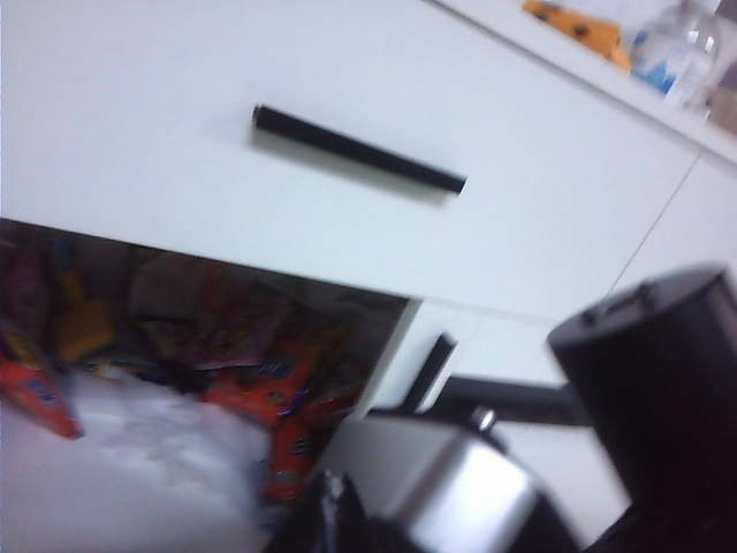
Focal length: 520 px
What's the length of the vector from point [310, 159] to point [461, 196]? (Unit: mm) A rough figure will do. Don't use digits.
One hundred eighteen millimetres
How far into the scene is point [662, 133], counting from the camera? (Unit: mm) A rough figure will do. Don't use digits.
Four hundred twenty-three millimetres
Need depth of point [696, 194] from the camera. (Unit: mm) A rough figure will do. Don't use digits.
Four hundred seventy-eight millimetres
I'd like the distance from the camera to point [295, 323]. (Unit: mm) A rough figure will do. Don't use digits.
Eight hundred sixty-six millimetres
